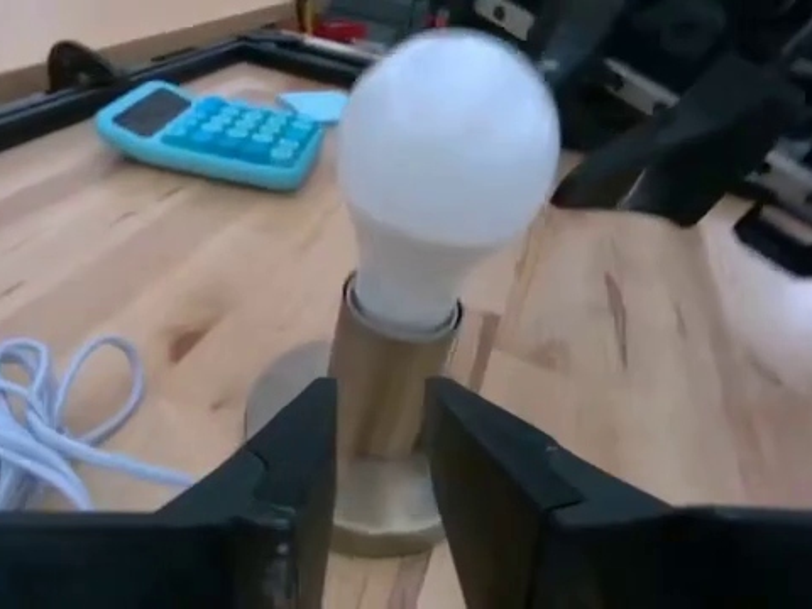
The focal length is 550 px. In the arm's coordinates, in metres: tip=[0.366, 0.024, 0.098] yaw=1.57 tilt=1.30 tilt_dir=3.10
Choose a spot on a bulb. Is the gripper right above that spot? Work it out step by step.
Bulb: pixel (450, 134)
Going straight down, the gripper lands: below the image
Gap right in the image ≈ 0.009 m
Gap up in the image ≈ 0.044 m
Image right, in the arm's axes = (cos(yaw), sin(yaw)) = (cos(1.57), sin(1.57)) = (0.001, 1.000)
Image up, in the arm's axes = (-sin(yaw), cos(yaw)) = (-1.000, 0.001)
Move = gap right × image right + gap up × image up = 0.009 × (0.001, 1.000) + 0.044 × (-1.000, 0.001) = (-0.044, 0.009) m
Goal = tip + move = (0.366, 0.024) + (-0.044, 0.009) = (0.322, 0.033) m
Length of the move = √((-0.044)² + 0.009²) = 0.045 m
Lined up (within 0.02 m)? 0.045 ≥ 0.02, so no
